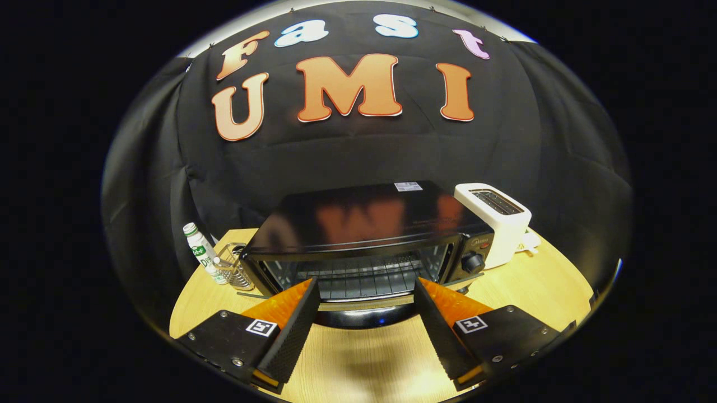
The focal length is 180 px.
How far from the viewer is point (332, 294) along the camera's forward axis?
263mm

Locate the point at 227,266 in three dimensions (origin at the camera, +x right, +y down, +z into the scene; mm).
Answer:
(-251, 121, 253)

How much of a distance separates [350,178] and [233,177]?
1.571 ft

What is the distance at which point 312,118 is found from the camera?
1.634 feet

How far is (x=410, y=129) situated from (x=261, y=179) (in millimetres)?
564

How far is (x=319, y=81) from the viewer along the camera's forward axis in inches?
17.03

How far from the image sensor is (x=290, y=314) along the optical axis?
0.087m

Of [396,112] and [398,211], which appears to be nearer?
[398,211]

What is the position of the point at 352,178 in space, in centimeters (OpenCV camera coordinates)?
(-3.9, -11.8, 60.9)

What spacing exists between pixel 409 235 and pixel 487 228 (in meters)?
0.102

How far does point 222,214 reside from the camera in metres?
0.674

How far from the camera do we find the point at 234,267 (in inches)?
10.65

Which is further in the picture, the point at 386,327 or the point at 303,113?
the point at 303,113

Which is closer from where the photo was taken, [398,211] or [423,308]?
[423,308]

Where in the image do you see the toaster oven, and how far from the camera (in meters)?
(364, 246), 0.169 meters

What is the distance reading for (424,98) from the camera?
0.484 m

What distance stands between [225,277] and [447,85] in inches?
36.07

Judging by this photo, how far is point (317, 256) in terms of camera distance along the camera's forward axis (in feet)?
0.546
